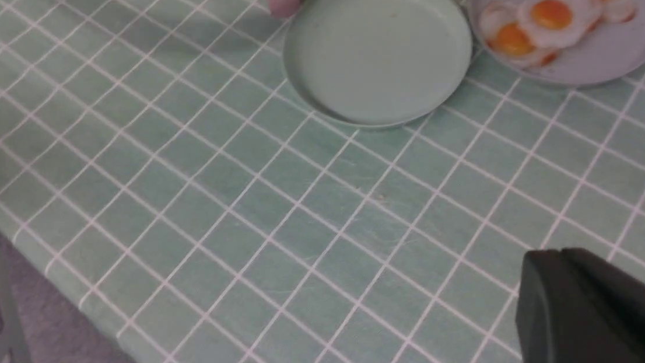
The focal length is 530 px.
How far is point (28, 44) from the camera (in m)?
0.600
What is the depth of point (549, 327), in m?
0.085
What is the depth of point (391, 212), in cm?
46.5
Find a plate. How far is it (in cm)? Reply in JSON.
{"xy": [378, 45], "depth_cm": 54.4}
